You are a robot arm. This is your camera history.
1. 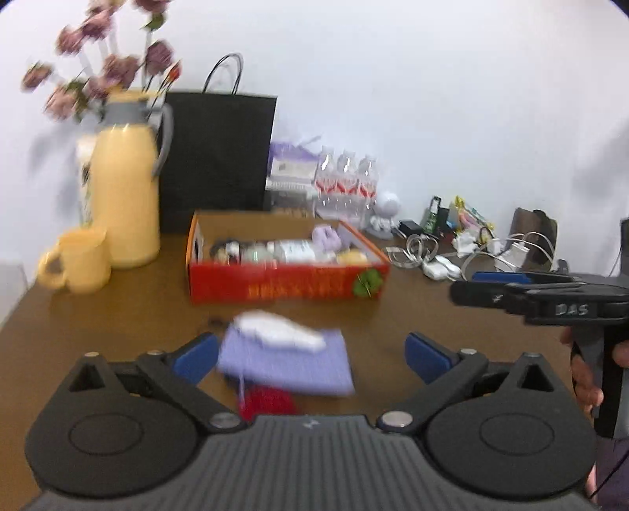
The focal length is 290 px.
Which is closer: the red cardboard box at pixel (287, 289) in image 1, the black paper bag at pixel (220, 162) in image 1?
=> the red cardboard box
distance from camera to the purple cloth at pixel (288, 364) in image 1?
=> approx. 29.9 cm
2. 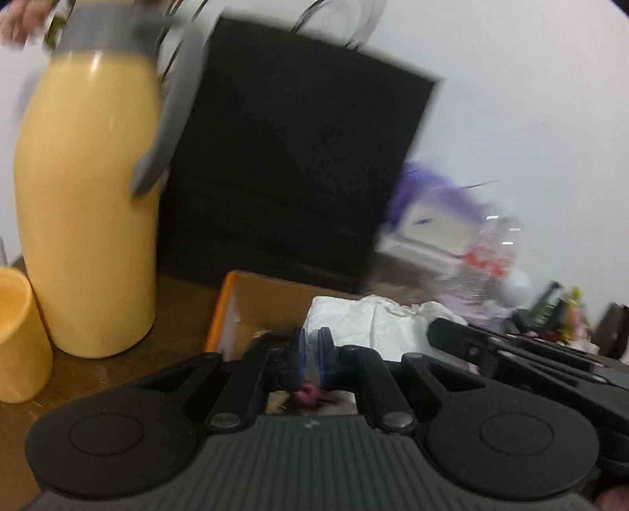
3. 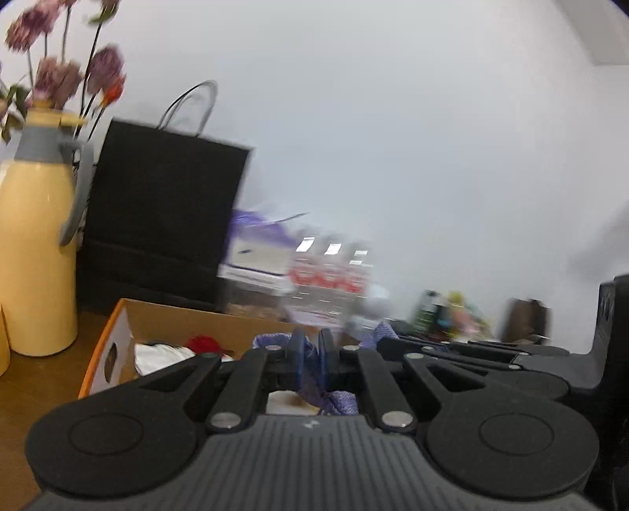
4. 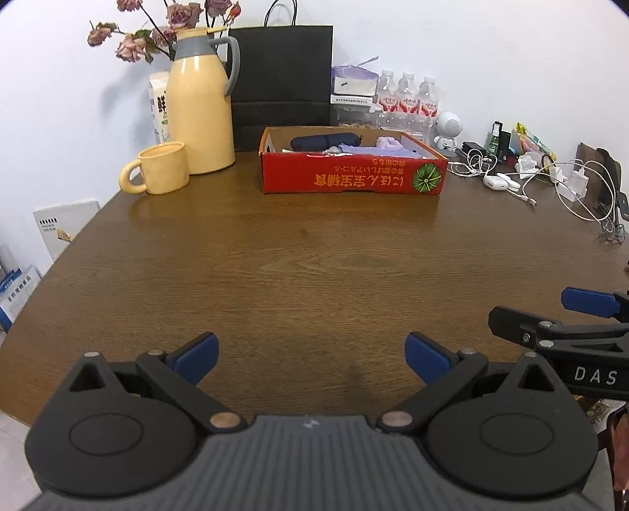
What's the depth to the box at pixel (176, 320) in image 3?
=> approx. 40.3 cm
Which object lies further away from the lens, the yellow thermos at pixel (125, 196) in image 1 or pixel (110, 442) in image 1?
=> the yellow thermos at pixel (125, 196) in image 1
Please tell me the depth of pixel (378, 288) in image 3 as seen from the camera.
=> approx. 66.1 cm
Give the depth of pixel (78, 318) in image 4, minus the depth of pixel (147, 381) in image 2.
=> 17.4 cm
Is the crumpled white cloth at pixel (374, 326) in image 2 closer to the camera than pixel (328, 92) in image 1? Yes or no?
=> yes
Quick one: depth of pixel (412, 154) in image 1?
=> approx. 81.1 cm
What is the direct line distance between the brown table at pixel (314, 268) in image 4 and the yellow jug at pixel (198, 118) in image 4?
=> approx. 39.3 cm
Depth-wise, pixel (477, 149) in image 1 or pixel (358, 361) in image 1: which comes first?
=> pixel (358, 361) in image 1
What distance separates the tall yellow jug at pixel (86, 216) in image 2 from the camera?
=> approx. 15.0 cm
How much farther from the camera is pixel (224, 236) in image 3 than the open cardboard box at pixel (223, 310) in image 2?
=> 20.8 cm
